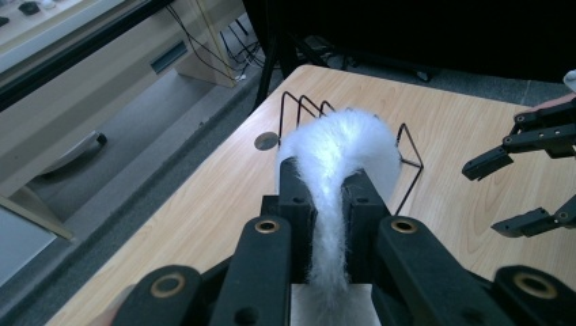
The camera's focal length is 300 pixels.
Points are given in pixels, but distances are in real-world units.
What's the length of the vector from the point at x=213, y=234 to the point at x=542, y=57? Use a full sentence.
A straight line from the point at x=213, y=234 to the point at x=542, y=57 would be 133.7 centimeters long.
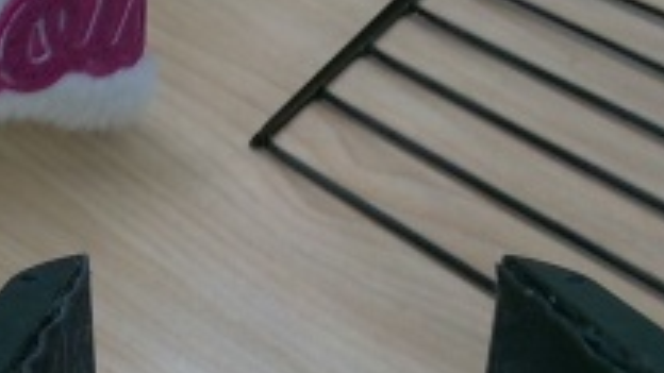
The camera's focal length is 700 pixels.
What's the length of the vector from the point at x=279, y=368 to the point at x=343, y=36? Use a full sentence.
A straight line from the point at x=279, y=368 to the point at x=343, y=36 would be 14.2 centimeters long.
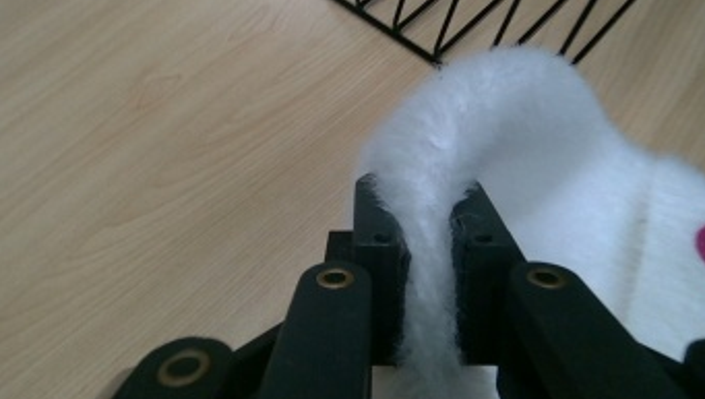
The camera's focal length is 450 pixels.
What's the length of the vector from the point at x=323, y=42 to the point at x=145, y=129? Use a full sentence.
A straight line from the point at x=323, y=42 to the point at x=145, y=129 would be 11.6 centimeters long.
